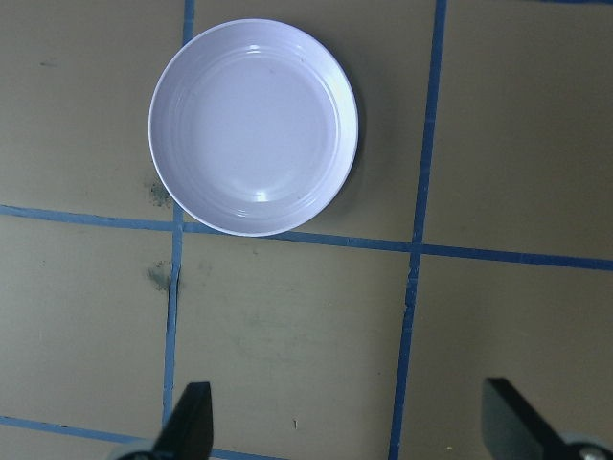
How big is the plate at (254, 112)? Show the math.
Physical size ≈ 19.7 cm
Opposite edges: (253, 19), (253, 235)
Apparent size = 235 - 19 = 216 px
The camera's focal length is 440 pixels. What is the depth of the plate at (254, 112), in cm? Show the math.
Depth = focal length * physical size / apparent size = 440 * 19.7 / 216 = 40.1 cm
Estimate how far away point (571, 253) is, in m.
0.411
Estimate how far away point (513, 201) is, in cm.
41.3
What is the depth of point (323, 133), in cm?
42.4
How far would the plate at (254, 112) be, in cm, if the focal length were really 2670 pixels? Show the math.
Depth = focal length * physical size / apparent size = 2670 * 19.7 / 216 = 243.5 cm
